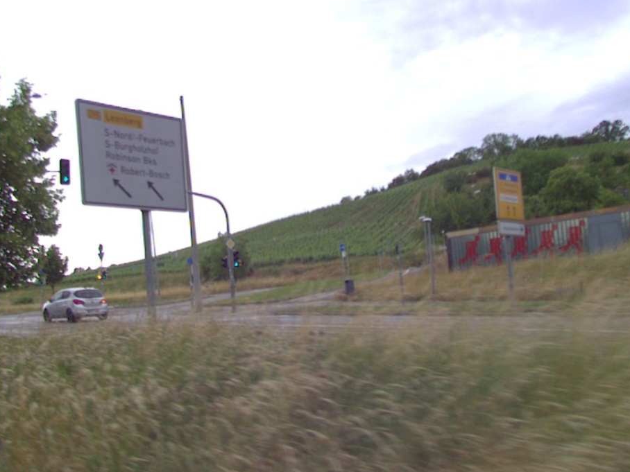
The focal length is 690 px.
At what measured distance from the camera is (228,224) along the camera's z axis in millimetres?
35026

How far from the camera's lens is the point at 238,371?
17.2 feet

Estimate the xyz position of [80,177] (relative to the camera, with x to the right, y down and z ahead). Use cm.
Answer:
(-400, -96, 1171)

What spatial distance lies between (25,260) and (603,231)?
115ft

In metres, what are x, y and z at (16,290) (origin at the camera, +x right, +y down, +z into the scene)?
(-6.80, 1.20, 15.40)

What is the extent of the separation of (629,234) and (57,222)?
34.5 meters

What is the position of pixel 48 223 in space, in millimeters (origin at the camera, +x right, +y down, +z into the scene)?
(-6301, -273, 16135)

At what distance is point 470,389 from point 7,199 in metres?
13.9

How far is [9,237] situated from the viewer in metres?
14.9

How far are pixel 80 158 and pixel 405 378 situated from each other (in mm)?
8309

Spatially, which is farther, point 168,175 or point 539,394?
point 168,175

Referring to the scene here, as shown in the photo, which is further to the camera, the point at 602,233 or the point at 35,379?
the point at 602,233

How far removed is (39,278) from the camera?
15928 millimetres

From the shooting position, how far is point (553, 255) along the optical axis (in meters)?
36.6

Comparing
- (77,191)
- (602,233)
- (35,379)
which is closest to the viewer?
(35,379)

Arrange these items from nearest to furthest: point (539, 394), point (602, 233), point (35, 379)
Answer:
point (539, 394)
point (35, 379)
point (602, 233)

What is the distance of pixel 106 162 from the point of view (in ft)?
39.8

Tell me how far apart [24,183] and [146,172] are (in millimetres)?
4870

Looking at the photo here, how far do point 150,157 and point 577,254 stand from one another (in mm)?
28130

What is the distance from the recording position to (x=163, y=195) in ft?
42.6

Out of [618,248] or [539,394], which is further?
[618,248]

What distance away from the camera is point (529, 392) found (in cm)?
450

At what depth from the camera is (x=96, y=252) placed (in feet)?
164
